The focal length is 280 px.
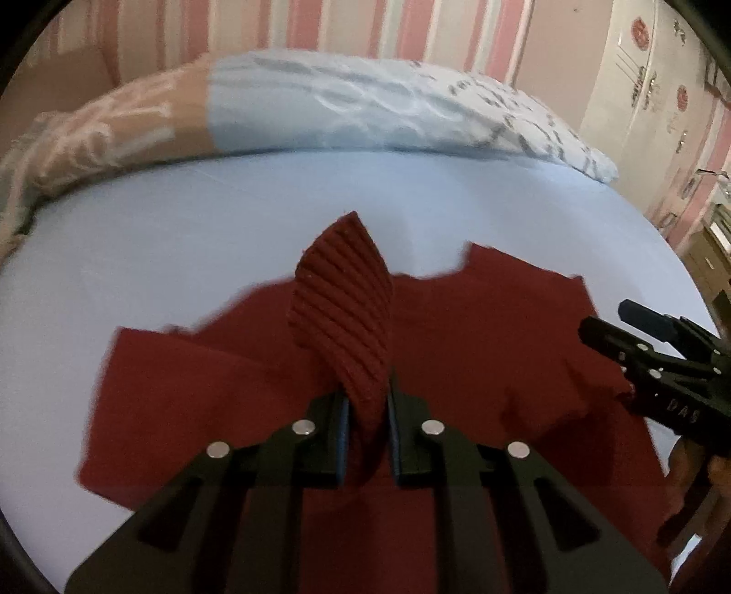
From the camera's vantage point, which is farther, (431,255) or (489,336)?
(431,255)

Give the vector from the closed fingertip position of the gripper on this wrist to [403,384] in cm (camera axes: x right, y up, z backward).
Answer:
(2.6, -2.3, -5.9)

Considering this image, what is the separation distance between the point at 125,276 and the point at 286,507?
323mm

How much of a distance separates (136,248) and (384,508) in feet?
1.218

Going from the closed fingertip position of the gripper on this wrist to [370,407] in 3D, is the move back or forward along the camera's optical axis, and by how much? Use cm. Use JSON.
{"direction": "back", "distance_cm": 3.8}

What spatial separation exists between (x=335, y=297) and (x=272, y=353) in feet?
0.400

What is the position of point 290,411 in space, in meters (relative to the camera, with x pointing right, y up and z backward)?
(-0.048, -0.070, -0.166)

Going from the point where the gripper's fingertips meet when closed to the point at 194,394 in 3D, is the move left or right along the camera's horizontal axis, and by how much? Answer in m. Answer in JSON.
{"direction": "left", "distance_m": 0.118}

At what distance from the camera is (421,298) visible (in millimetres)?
242

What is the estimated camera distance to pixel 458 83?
552mm

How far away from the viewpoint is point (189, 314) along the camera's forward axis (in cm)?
21.7

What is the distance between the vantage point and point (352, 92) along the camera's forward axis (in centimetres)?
40.0

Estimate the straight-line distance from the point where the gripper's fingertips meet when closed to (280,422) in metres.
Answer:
0.073

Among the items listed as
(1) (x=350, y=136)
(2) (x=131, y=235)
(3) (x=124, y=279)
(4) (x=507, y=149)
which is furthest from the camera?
(4) (x=507, y=149)

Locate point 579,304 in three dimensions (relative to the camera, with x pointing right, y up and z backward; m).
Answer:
(0.249, -0.004, -0.261)

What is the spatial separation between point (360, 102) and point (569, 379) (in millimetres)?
503

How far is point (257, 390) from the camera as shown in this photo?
0.173 m

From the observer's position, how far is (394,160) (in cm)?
44.7

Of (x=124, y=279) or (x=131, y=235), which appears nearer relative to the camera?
(x=124, y=279)

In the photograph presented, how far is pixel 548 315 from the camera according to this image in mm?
241

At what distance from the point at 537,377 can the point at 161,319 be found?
334mm

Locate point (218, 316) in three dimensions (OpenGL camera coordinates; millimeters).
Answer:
(-123, -13, -212)

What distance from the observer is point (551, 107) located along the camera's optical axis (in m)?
0.920

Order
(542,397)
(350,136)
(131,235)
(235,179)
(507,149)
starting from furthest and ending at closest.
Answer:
(507,149), (350,136), (235,179), (131,235), (542,397)

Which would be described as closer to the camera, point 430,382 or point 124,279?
point 430,382

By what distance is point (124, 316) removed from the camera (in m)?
0.203

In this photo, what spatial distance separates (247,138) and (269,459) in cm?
49.6
